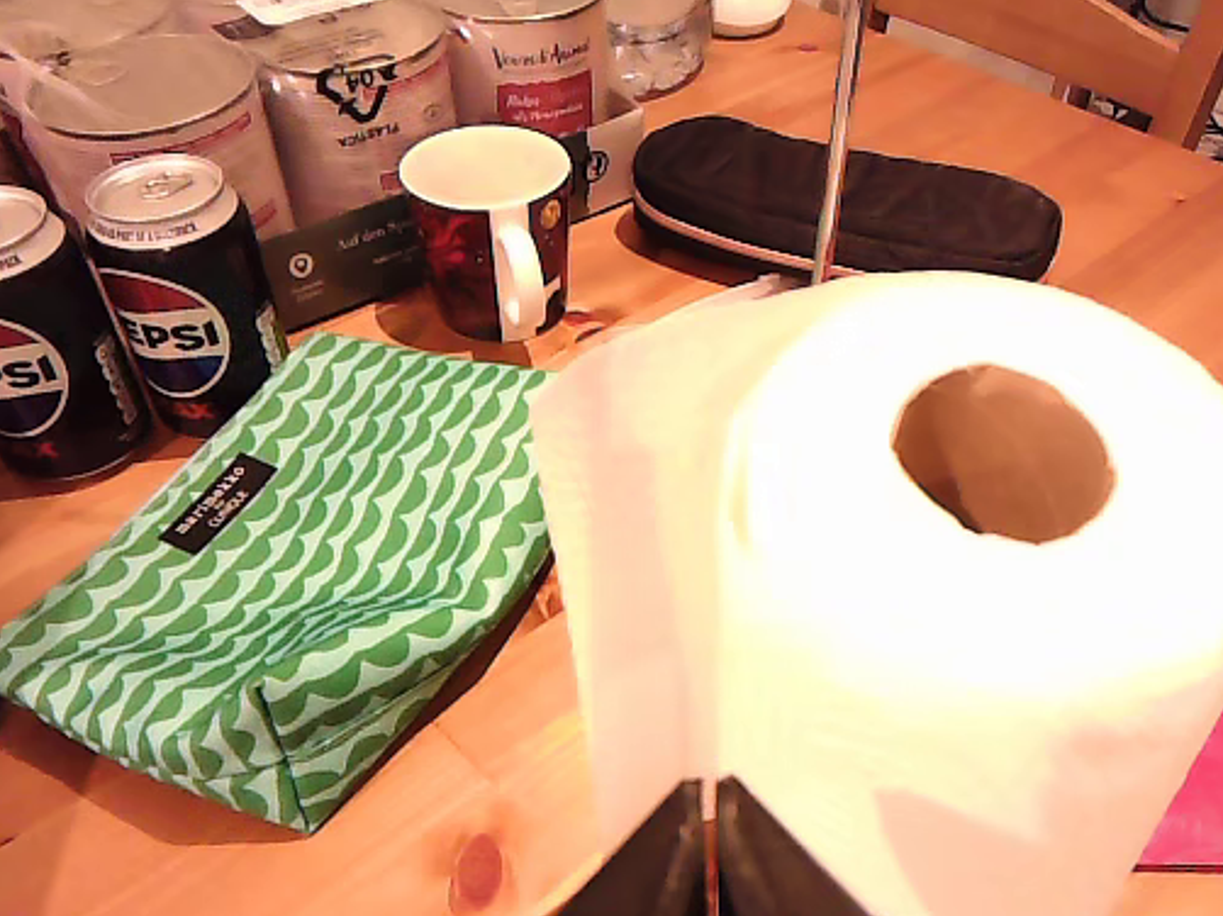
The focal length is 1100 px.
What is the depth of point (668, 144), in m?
0.622
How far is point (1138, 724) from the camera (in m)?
0.158
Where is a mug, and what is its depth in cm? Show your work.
Pixel: (486, 183)
Opposite edges: (486, 127), (486, 339)
Size in the image = 339 − 127 = 212 px
Actual size ≈ 10.5 cm
Distance from the camera = focal length × actual size / size in the image = 1100 × 10.5 / 212 = 54.5 cm
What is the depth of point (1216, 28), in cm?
77.9
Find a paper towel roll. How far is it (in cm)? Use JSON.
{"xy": [929, 554], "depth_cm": 16.2}
